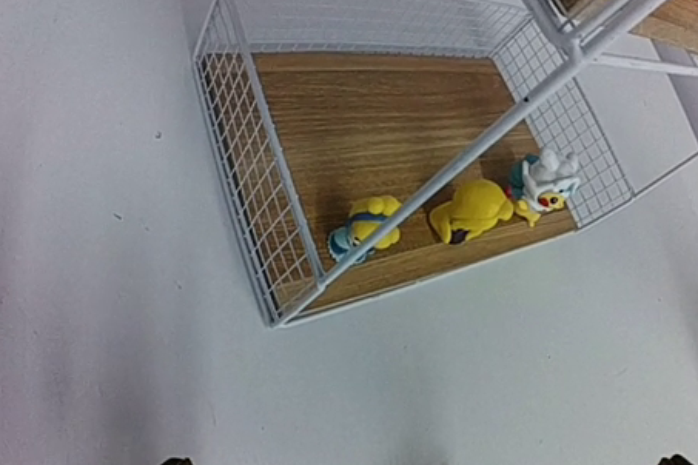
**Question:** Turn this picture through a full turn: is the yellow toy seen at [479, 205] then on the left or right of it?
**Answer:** right

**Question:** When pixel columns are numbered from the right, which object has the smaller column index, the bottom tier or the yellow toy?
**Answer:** the yellow toy

